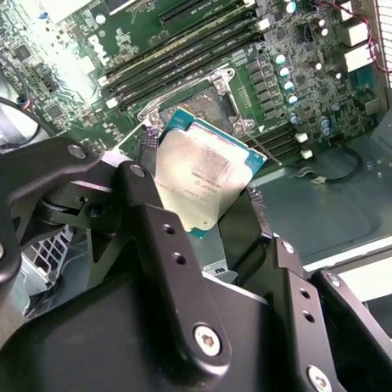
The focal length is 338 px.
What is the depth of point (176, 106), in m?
0.328
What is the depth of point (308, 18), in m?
0.286
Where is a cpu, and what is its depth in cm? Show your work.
Pixel: (203, 169)
Endpoints: (158, 144), (235, 199)
Span in pixels = sqrt((235 - 158)^2 + (199 - 144)^2) = 95 px
Actual span: about 4.3 cm
Depth = focal length * actual span / span in pixels = 338 * 4.3 / 95 = 15.3 cm
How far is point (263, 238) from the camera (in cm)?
12.6
